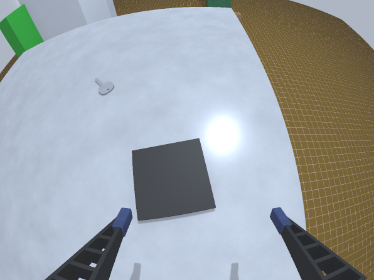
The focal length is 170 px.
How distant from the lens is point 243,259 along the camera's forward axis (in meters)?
0.142

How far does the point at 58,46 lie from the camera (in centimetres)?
40.2

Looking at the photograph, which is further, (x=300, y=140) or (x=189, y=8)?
(x=300, y=140)

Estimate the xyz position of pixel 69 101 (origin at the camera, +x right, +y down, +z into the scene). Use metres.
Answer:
(-0.213, -0.070, 0.262)

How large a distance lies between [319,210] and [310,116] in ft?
2.372

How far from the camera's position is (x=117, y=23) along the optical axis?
411 millimetres

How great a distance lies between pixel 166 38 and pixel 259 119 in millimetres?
269

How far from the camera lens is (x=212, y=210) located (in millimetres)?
170

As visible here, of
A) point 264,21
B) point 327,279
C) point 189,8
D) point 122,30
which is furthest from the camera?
point 264,21

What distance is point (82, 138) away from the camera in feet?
0.727

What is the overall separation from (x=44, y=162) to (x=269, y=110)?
349 mm

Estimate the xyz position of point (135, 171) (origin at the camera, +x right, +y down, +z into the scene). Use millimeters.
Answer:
(-58, 36, 188)

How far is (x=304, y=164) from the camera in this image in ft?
3.090

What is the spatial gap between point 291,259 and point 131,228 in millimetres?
179

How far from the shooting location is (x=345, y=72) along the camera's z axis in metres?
1.432

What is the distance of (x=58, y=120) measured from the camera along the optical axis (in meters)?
0.243

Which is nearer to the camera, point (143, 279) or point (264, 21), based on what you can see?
point (143, 279)

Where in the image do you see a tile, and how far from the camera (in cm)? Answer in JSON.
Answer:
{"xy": [171, 180], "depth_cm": 18.2}

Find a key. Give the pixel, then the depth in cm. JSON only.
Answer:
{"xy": [105, 87], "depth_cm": 26.5}
